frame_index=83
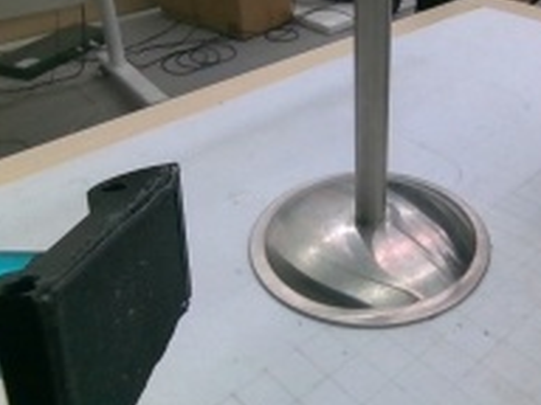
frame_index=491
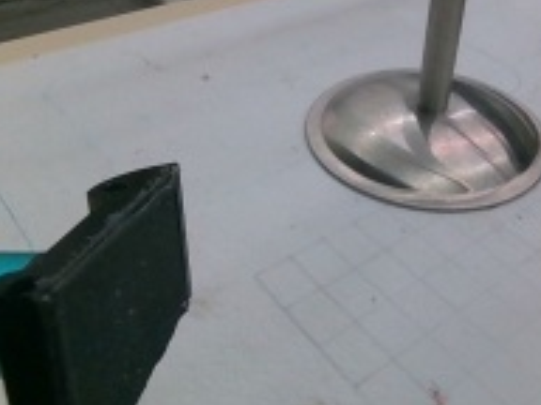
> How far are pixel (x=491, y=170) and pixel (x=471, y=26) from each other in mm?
~199 millimetres
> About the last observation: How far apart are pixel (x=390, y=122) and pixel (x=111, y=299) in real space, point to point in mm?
~311 millimetres
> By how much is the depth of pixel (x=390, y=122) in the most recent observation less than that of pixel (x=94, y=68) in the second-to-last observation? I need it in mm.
1829 millimetres
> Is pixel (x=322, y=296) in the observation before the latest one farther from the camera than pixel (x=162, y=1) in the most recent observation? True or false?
false
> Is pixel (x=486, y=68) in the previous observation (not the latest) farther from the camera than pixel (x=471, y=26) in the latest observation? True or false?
true
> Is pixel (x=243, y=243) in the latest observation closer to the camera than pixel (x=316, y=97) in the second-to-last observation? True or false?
true
